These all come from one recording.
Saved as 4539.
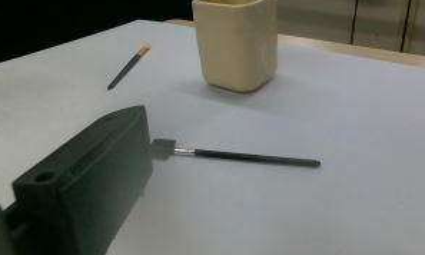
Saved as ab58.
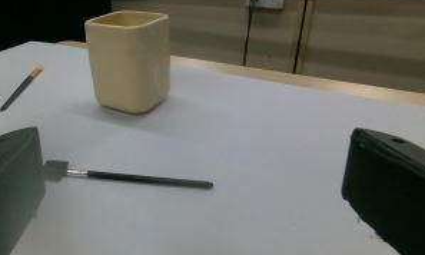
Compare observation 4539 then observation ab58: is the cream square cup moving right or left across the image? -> left
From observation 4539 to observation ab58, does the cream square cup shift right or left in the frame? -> left
